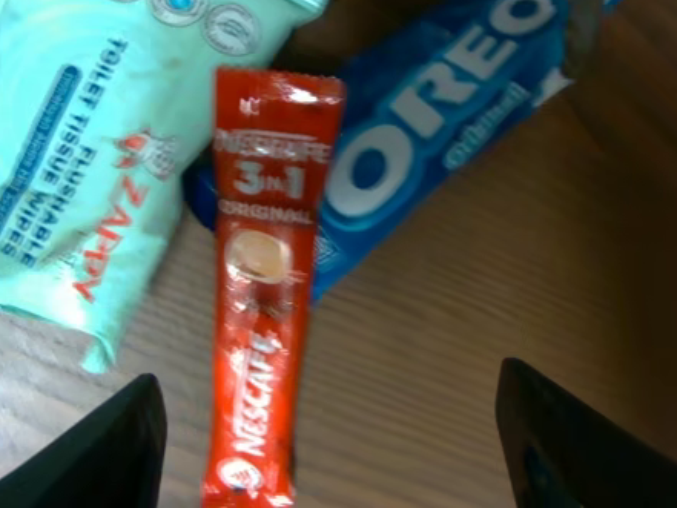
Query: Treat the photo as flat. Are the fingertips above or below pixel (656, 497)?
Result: above
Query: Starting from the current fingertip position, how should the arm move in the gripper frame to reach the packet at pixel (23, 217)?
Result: 7.3 cm left, 2.3 cm up, 4.0 cm forward
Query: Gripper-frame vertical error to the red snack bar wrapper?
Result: 4.8 cm up
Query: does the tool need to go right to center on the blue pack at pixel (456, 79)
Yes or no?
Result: yes
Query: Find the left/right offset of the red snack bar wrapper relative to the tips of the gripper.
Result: 0.9 cm left
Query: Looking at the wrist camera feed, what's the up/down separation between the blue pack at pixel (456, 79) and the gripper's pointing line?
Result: 5.1 cm up
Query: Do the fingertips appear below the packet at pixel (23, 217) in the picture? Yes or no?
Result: yes
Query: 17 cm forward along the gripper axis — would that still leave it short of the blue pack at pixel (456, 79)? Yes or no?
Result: no
